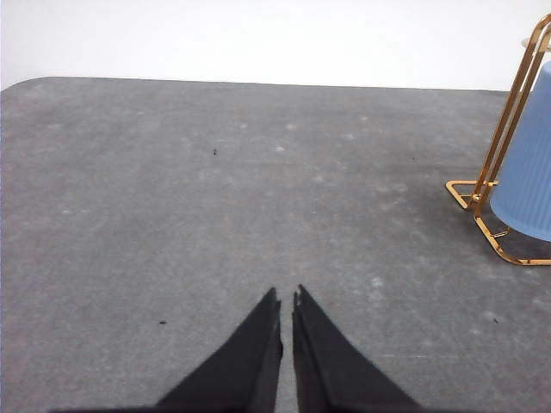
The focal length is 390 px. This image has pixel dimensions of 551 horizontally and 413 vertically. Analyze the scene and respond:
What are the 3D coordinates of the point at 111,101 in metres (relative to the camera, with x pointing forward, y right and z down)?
(0.587, -0.262, -0.157)

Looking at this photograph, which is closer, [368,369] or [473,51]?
[368,369]

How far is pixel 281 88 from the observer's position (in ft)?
2.24

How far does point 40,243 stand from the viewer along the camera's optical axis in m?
0.31

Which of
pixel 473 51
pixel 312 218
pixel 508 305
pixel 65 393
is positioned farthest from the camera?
pixel 473 51

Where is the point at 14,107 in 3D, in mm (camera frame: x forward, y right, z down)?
(549, -382, -137)

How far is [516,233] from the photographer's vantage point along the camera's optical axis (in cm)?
34.9

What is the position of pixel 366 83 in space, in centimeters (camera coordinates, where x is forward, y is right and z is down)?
(71.2, 14.5, -22.4)

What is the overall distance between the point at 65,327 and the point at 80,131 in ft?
1.06

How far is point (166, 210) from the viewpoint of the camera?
35.3 centimetres

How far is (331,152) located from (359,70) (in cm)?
29.6

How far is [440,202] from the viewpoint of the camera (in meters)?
0.39

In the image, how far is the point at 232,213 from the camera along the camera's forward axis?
0.35 meters

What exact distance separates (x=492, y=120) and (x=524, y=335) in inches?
16.91

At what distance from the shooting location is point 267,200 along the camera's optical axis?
1.234 feet

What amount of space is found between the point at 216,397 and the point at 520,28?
80.6 centimetres

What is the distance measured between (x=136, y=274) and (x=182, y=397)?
9.13 inches

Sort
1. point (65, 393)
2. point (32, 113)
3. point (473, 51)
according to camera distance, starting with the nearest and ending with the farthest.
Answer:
point (65, 393)
point (32, 113)
point (473, 51)

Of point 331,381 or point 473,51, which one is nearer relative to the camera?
point 331,381

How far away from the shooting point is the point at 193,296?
269mm

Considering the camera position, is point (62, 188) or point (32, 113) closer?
point (62, 188)

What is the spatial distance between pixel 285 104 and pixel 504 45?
16.08 inches

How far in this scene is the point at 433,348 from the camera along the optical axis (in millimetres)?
244
